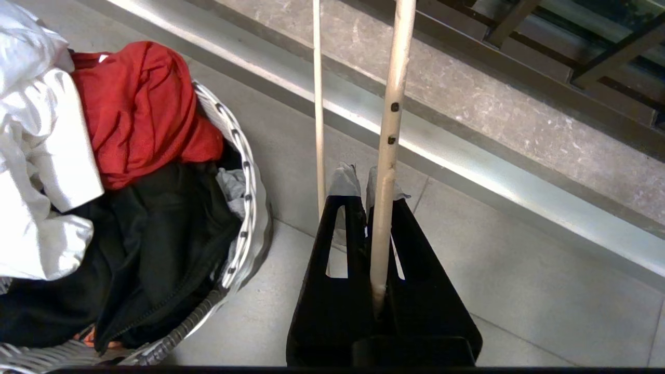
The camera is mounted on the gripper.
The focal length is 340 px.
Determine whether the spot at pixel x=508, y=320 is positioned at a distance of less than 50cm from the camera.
no
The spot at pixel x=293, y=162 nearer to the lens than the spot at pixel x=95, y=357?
no
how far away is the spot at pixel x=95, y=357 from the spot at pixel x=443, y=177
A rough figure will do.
63cm
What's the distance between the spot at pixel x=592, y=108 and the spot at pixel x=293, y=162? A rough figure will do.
53cm
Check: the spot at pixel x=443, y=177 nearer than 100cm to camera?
yes
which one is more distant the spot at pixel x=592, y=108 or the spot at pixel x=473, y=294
the spot at pixel x=473, y=294
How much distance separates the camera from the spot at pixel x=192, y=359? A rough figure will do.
68cm
